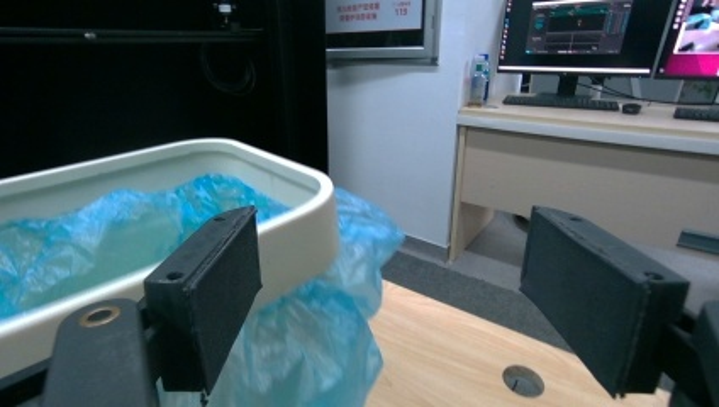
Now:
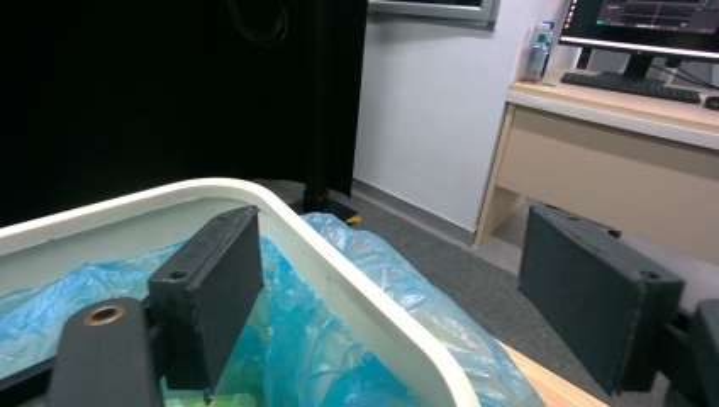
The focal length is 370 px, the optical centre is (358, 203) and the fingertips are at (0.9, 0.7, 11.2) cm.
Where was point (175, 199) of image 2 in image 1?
[172, 152]
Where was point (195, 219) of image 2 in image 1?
[188, 169]
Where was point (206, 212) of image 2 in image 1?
[198, 166]
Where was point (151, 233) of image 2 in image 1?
[159, 177]
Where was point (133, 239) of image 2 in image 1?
[146, 181]
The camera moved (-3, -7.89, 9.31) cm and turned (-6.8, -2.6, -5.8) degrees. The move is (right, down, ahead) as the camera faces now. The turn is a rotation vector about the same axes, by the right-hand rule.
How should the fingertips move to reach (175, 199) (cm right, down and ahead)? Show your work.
Match in image 1: (172, 152)
Lens distortion: small
With the camera's turn undone = (172, 152) rotated by (6.8, 2.6, 5.8) degrees = (196, 90)
Parallax in y = 90 - 199 = -109 px
Pixels from centre = 90 - 203 = -113 px
Depth = (focal length * move down - pixels from centre * move ahead) / parallax = (370 * (-7.89) - (-113) * 9.31) / (-109) = (-2919.3 - (-1052.03)) / (-109) = -1867.27 / (-109) = 17.1 cm
Right of the camera = (x - centre x) * depth / focal length = (175 - 358) * 17.1 / 370 = -8.5 cm
Down from the camera = (y - centre y) * depth / focal length = (199 - 203) * 17.1 / 370 = -0.2 cm
From the fingertips = (right, down, depth) - fingertips = (-8.5, -0.2, 17.1) - (0.9, 0.7, 11.2) = (-9.4, -0.9, 5.9) cm
Is that point where the fingertips would close? no
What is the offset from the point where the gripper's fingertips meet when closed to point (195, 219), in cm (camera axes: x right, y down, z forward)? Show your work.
Match in image 1: (188, 169)
Lens distortion: small
With the camera's turn undone = (188, 169) rotated by (6.8, 2.6, 5.8) degrees = (211, 109)
Parallax in y = 109 - 219 = -110 px
Pixels from centre = 109 - 203 = -94 px
Depth = (focal length * move down - pixels from centre * move ahead) / parallax = (370 * (-7.89) - (-94) * 9.31) / (-110) = (-2919.3 - (-875.14)) / (-110) = -2044.16 / (-110) = 18.6 cm
Right of the camera = (x - centre x) * depth / focal length = (195 - 358) * 18.6 / 370 = -8.2 cm
Down from the camera = (y - centre y) * depth / focal length = (219 - 203) * 18.6 / 370 = 0.8 cm
From the fingertips = (right, down, depth) - fingertips = (-8.2, 0.8, 18.6) - (0.9, 0.7, 11.2) = (-9.1, 0.1, 7.4) cm
Is that point where the fingertips would close? no
